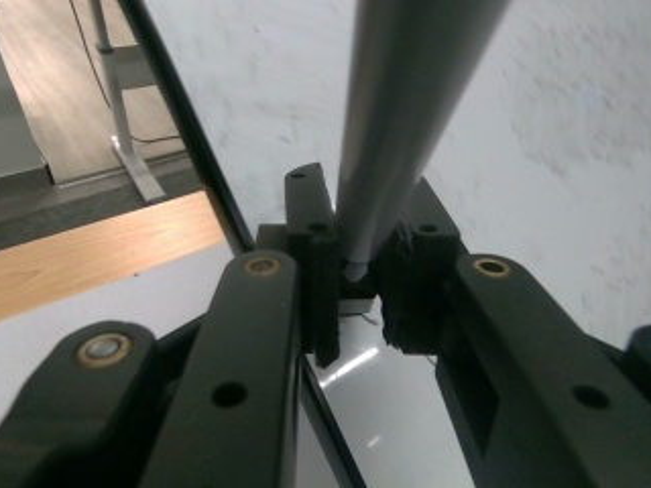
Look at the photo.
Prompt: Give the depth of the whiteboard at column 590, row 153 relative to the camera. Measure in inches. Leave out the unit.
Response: 8.1

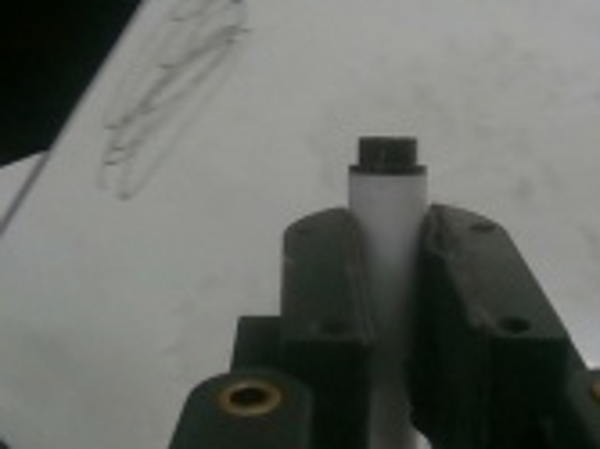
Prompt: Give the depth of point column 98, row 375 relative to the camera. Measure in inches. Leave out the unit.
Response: 11.3

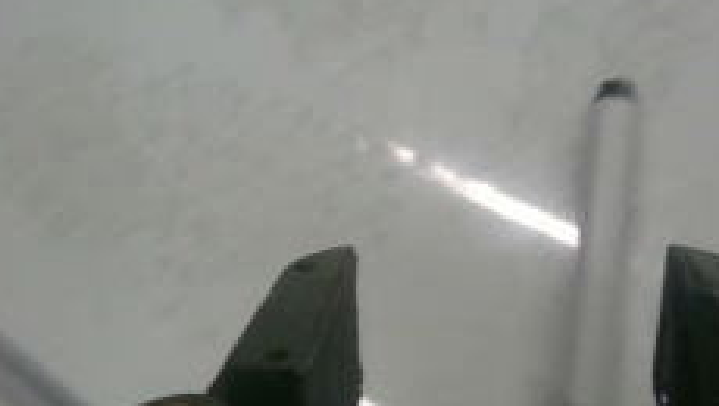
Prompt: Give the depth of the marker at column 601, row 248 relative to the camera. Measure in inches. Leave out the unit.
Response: 6.0

